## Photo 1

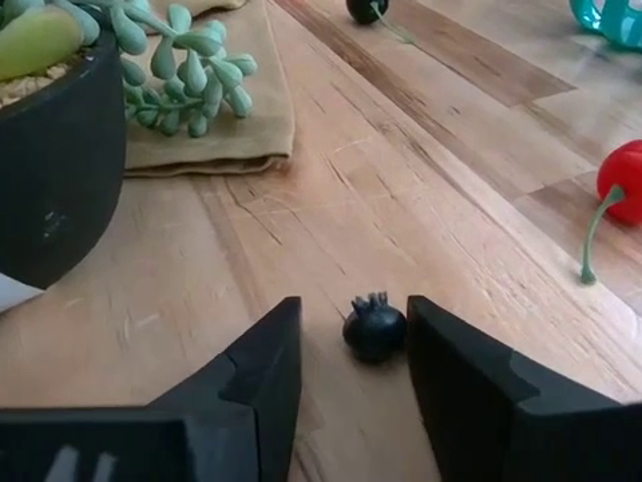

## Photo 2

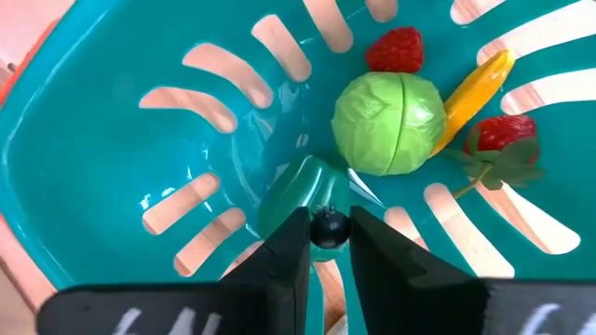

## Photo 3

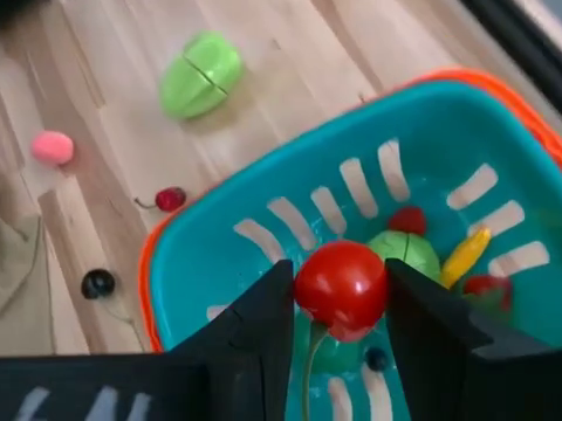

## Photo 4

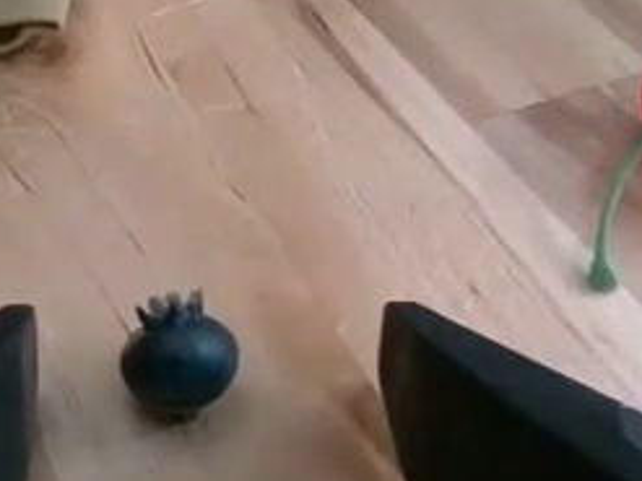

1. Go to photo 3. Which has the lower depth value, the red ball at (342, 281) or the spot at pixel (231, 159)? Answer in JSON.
{"result": "red ball at (342, 281)"}
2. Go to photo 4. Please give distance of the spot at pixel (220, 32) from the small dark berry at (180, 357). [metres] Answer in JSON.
{"result_m": 0.082}
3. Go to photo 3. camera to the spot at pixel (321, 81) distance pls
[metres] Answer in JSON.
{"result_m": 0.312}
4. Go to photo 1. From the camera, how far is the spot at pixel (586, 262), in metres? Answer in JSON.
{"result_m": 0.126}
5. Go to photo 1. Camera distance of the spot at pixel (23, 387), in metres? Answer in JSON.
{"result_m": 0.100}
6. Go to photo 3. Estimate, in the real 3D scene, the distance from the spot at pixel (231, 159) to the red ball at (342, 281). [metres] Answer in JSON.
{"result_m": 0.240}
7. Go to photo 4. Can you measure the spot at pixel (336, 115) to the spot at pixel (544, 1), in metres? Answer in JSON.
{"result_m": 0.061}
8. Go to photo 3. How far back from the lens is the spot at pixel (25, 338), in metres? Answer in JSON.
{"result_m": 0.335}
